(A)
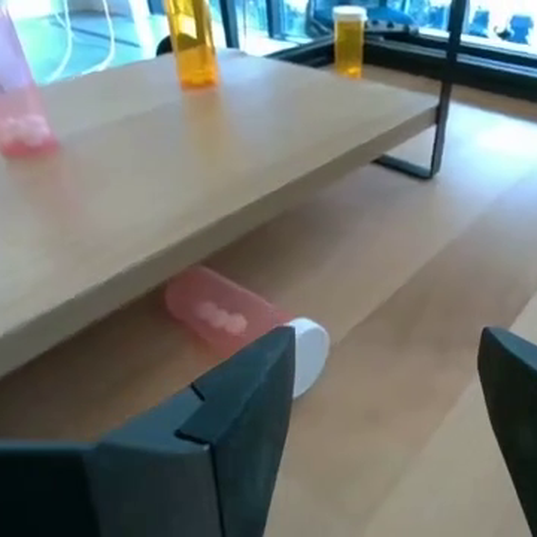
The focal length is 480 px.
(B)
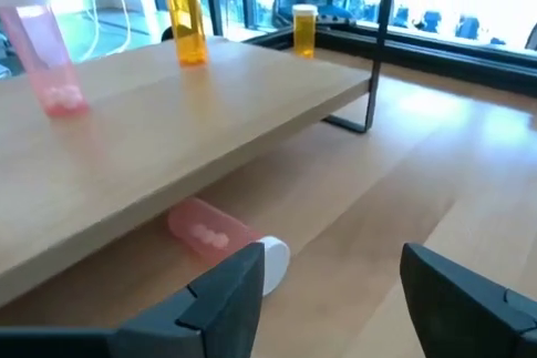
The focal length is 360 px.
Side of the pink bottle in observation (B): left.
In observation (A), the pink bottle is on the left.
